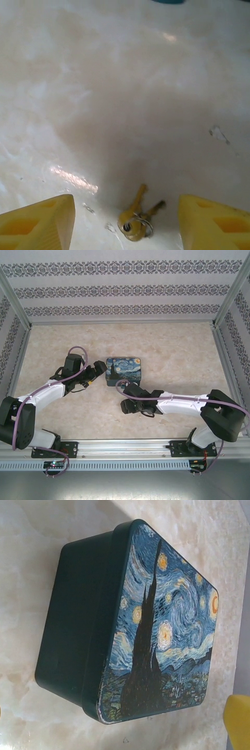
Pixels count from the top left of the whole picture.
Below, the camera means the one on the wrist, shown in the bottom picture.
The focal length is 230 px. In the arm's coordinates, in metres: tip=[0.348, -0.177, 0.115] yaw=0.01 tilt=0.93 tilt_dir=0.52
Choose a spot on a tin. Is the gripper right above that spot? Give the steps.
Tin: pixel (160, 626)
Spot straight below the gripper: (3, 665)
Gap right in the image ~ 0.080 m
Gap up in the image ~ 0.027 m
Image right, in the arm's axes = (cos(yaw), sin(yaw)) = (cos(0.01), sin(0.01)) = (1.000, 0.010)
Image up, in the arm's axes = (-sin(yaw), cos(yaw)) = (-0.010, 1.000)
Move = gap right * image right + gap up * image up = 0.080 * (1.000, 0.010) + 0.027 * (-0.010, 1.000) = (0.080, 0.028) m
New position = tip + move = (0.348, -0.177) + (0.080, 0.028) = (0.428, -0.149) m
Distance to move = sqrt(0.080**2 + 0.028**2) = 0.085 m
Lined up (within 0.02 m)? 0.085 >= 0.02, so no
